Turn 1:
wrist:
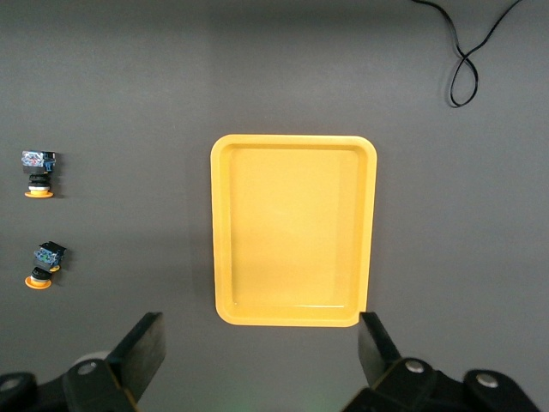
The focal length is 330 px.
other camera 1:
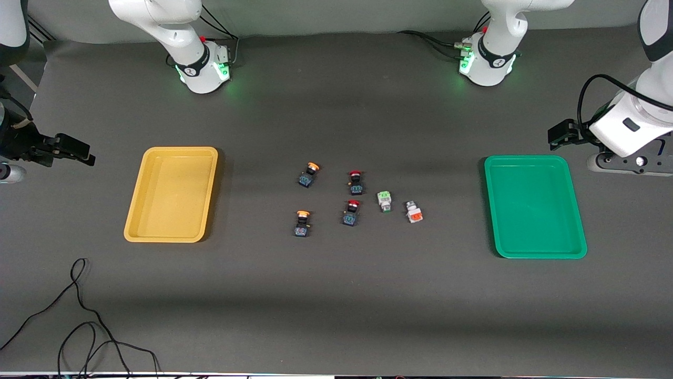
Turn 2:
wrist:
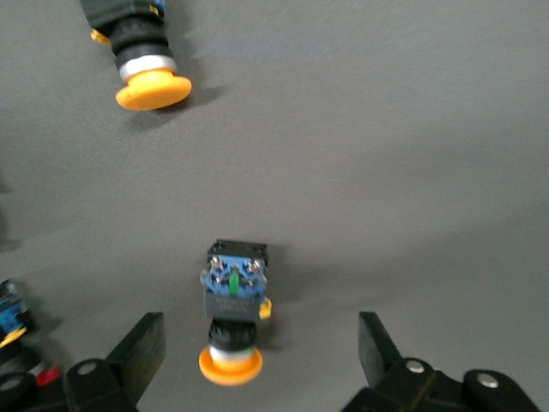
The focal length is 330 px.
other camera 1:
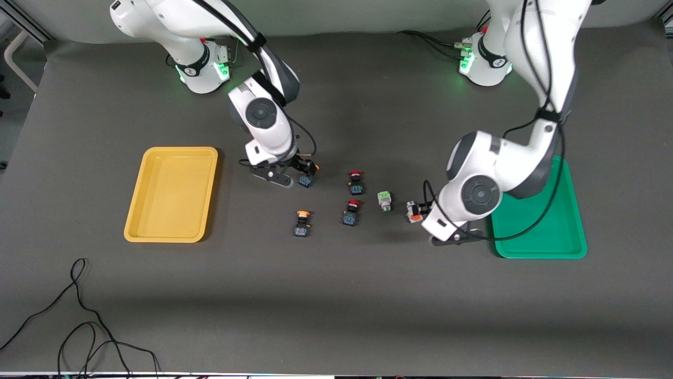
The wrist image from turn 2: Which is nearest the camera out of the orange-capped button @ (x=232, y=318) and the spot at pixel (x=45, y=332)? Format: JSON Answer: {"estimate": "orange-capped button @ (x=232, y=318)"}
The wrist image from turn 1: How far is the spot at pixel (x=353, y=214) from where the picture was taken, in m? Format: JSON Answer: {"estimate_m": 0.568}
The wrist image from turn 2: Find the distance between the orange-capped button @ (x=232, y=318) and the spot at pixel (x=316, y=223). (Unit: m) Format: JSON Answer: {"estimate_m": 0.076}
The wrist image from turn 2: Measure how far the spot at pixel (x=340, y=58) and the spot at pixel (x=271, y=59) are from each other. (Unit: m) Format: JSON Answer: {"estimate_m": 0.040}
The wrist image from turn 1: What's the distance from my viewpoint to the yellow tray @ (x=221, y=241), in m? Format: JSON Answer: {"estimate_m": 0.562}
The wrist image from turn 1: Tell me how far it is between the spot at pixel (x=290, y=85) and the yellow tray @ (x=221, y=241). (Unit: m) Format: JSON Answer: {"estimate_m": 0.280}
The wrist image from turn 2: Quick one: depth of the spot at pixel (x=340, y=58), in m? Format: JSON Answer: {"estimate_m": 0.188}
